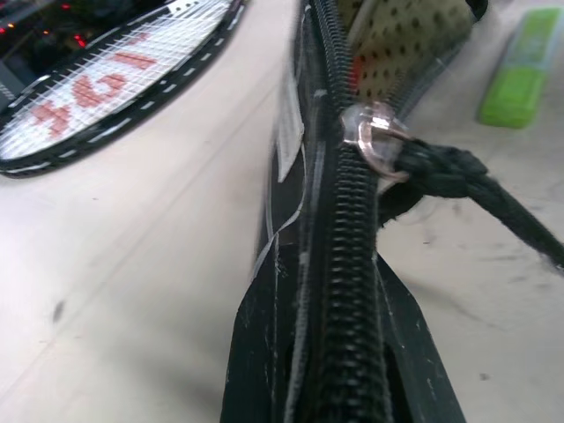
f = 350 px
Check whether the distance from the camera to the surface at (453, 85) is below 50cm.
yes
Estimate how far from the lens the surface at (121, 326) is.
18.4cm
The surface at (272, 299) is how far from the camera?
6.7cm
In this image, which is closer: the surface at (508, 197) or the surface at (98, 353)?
the surface at (508, 197)
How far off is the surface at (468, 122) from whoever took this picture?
19.6cm
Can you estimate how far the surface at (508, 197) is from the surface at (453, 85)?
17.5cm
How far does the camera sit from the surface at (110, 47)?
46.7cm
